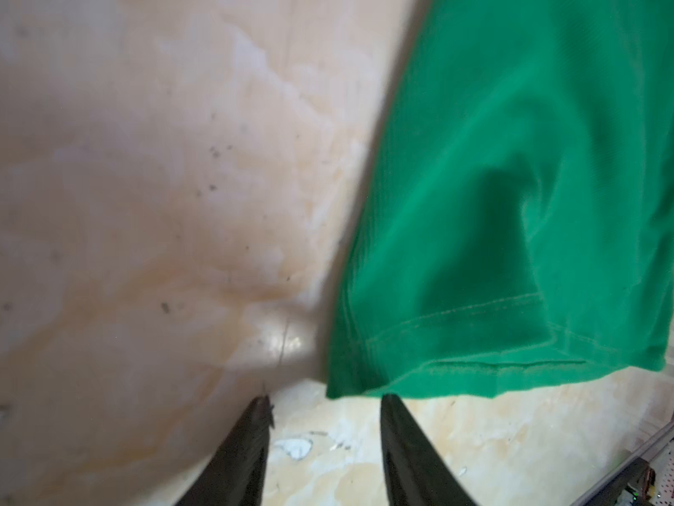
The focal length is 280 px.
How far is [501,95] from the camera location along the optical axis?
105 mm

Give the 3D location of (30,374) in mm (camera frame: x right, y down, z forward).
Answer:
(-72, 27, 63)

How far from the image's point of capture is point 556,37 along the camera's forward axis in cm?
11.2

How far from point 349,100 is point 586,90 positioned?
0.364 feet

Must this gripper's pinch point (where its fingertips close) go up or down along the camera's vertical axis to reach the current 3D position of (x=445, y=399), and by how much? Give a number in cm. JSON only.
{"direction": "down", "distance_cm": 2.1}

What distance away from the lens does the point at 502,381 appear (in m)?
0.170

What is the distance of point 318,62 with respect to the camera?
85mm

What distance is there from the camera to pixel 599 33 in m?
0.121

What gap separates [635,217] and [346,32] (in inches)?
7.79

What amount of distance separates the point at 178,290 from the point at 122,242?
1.7 centimetres

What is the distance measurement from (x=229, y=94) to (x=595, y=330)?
276 millimetres

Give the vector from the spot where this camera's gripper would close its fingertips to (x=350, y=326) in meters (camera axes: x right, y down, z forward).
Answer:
(0.010, -0.025, 0.008)

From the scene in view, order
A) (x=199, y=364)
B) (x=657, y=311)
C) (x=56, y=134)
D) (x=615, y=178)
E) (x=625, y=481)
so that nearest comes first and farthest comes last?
(x=56, y=134) < (x=199, y=364) < (x=615, y=178) < (x=657, y=311) < (x=625, y=481)

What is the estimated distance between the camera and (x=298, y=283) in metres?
0.095

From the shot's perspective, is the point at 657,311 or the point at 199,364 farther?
the point at 657,311

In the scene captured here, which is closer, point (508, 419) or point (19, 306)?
point (19, 306)

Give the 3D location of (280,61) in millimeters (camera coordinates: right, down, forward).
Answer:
(-16, -51, 79)

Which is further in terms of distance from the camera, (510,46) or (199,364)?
(510,46)

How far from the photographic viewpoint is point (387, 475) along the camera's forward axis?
8.8 cm

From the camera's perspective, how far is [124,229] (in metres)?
0.068

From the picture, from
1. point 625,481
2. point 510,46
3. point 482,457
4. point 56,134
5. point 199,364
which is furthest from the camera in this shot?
point 625,481

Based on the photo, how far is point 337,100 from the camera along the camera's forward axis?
3.54 inches

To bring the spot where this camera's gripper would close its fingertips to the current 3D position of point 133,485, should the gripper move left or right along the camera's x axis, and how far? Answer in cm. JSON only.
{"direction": "left", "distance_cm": 5.3}

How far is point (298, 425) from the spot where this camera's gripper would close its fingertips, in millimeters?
18

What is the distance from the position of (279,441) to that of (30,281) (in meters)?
0.086

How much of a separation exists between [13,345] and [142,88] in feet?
0.203

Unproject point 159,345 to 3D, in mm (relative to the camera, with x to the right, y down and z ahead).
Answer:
(-49, 24, 76)
